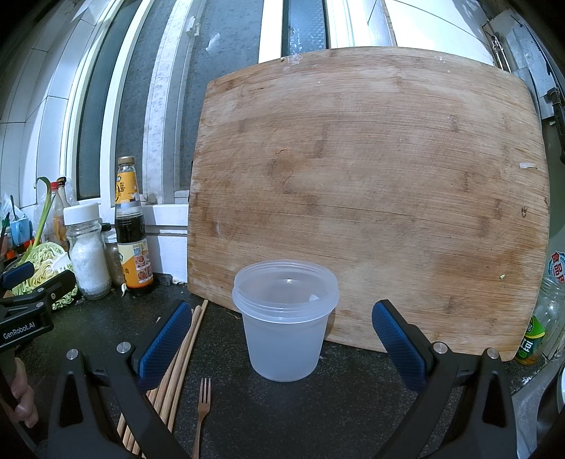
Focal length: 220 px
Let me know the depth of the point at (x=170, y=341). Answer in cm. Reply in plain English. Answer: The depth of the point at (x=170, y=341) is 7.7 cm.
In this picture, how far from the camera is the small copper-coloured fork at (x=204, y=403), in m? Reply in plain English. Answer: The z-distance from the camera to the small copper-coloured fork at (x=204, y=403) is 0.149 m.
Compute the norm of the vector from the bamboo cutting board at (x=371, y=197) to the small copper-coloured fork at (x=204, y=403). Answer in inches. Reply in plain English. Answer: distance from the bamboo cutting board at (x=371, y=197) to the small copper-coloured fork at (x=204, y=403) is roughly 10.3 in
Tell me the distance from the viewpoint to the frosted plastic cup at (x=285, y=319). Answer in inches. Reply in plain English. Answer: The frosted plastic cup at (x=285, y=319) has a depth from the camera of 6.0 in.
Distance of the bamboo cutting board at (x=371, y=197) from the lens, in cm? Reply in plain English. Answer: The estimated depth of the bamboo cutting board at (x=371, y=197) from the camera is 20.9 cm.
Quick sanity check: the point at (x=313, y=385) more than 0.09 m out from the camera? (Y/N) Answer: Y
